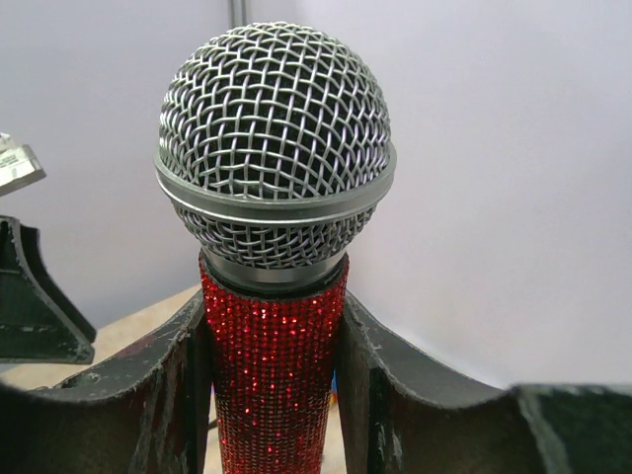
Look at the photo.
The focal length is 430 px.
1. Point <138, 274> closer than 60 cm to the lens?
Nope
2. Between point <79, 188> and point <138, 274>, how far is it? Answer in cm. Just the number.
20.7
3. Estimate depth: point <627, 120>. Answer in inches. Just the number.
18.2
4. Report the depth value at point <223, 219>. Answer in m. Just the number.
0.081
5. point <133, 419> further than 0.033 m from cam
Yep
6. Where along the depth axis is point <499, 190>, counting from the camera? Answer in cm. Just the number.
57.4
